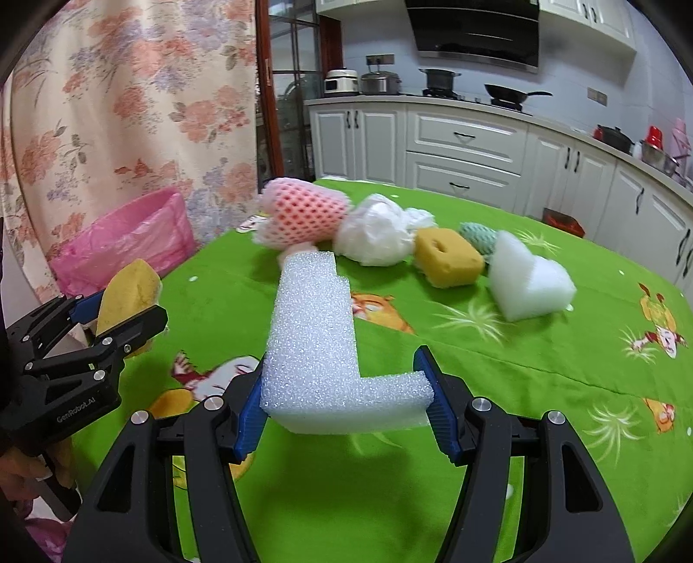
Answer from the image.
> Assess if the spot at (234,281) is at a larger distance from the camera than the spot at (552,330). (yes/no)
yes
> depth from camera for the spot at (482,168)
1.320 m
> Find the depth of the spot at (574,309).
0.201 m
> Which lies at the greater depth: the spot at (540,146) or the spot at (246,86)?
the spot at (540,146)
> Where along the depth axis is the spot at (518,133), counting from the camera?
1.071 m
